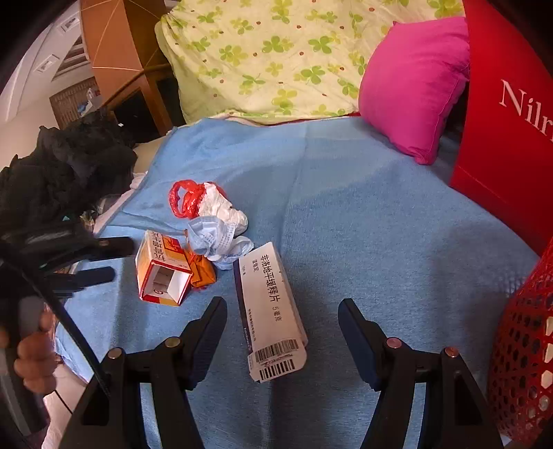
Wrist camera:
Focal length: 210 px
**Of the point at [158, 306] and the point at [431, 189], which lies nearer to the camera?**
the point at [158, 306]

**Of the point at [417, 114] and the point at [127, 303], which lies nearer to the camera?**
the point at [127, 303]

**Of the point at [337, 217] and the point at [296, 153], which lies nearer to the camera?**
the point at [337, 217]

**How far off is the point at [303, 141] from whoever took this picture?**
426 mm

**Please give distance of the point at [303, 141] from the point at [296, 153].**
69 mm

